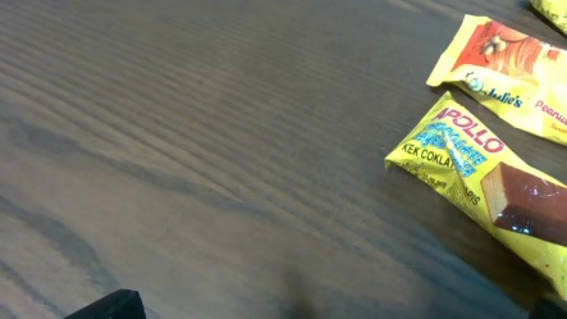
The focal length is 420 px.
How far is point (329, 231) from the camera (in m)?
0.202
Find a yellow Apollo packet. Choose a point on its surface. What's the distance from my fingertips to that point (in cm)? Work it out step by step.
Where the fingertips would meet: pixel (328, 314), depth ≈ 9.5 cm
Yellow Apollo packet: pixel (536, 215), depth ≈ 18.2 cm
Forward = object depth - fingertip depth = 18.2 - 9.5 = 8.7 cm
Right of the fingertips ≈ 9.1 cm
Down from the fingertips ≈ -1.2 cm
Distance = √(forward² + right² + down²) = √(8.7² + 9.1² + (-1.2)²) = 12.6 cm
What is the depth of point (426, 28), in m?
0.279
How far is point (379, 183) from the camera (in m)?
0.216
